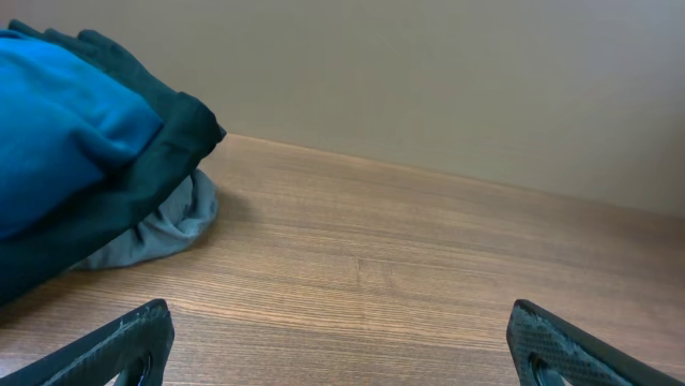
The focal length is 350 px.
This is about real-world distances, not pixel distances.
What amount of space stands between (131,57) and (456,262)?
1.459 feet

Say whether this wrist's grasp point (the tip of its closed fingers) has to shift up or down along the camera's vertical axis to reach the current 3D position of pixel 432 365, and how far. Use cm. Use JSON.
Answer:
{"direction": "down", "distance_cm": 11.0}

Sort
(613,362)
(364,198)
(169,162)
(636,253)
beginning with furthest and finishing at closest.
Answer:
1. (636,253)
2. (364,198)
3. (169,162)
4. (613,362)

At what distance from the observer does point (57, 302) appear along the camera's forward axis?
260mm

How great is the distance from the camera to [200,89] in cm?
55.4

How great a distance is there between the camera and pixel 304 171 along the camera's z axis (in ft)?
1.75

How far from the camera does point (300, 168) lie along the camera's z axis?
53.4 cm

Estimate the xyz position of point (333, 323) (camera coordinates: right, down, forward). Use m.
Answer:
(-0.009, 0.113, 0.304)

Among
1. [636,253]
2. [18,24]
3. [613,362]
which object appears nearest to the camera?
[613,362]

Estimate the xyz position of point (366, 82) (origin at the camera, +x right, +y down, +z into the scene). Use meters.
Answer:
(0.037, -0.179, 0.559)

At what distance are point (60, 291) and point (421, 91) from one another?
0.52 metres

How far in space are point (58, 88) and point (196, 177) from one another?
5.42 inches

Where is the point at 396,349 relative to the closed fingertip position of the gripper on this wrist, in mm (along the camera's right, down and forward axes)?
(46, 99, 201)

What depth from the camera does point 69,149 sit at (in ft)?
0.80

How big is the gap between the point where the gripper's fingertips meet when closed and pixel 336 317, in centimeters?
22.7

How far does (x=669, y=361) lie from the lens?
359 mm

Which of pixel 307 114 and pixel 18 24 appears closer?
pixel 18 24

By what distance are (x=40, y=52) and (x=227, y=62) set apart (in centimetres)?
27.2

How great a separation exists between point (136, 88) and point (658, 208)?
0.95 meters

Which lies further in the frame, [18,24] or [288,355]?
[18,24]

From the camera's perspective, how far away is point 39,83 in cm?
25.8

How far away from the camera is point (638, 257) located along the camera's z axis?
0.54m

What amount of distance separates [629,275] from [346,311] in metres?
0.44

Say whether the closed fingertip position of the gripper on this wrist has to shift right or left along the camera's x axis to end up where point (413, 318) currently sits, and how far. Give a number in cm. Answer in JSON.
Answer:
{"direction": "right", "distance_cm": 6.8}

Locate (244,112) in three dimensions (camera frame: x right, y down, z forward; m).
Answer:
(-0.164, -0.136, 0.577)

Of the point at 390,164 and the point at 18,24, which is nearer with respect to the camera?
the point at 18,24

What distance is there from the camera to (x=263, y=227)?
0.39 metres
